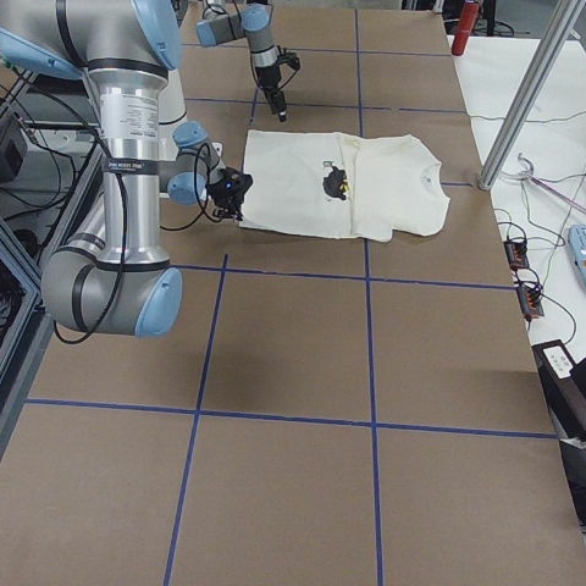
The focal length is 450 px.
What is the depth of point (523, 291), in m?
1.303
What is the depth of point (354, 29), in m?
2.063
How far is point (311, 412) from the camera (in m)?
1.028
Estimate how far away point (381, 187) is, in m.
1.454
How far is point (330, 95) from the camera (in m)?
1.760
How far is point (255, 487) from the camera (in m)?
0.935
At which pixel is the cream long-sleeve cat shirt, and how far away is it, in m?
(313, 184), 1.450 m
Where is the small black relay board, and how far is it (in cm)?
(517, 252), 138.1 cm
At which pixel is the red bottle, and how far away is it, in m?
(468, 21), 1.979 m
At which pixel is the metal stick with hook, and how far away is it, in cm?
(530, 173), 163.5 cm
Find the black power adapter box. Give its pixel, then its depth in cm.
(556, 366), 112.9 cm
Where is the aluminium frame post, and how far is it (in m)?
(548, 54), 1.071 m
